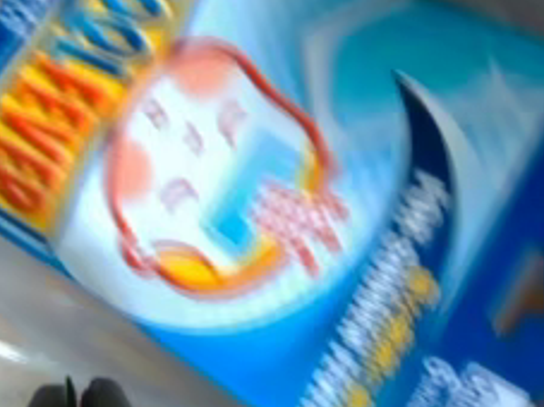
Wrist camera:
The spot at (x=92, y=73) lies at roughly 200 millimeters from the camera.
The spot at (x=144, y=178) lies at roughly 198 millimeters from the camera.
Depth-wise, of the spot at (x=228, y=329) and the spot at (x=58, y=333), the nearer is the spot at (x=228, y=329).
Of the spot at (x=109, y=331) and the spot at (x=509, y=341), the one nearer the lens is the spot at (x=509, y=341).
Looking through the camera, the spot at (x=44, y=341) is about 288 millimeters away.
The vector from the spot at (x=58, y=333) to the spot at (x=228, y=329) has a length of 120 millimeters.
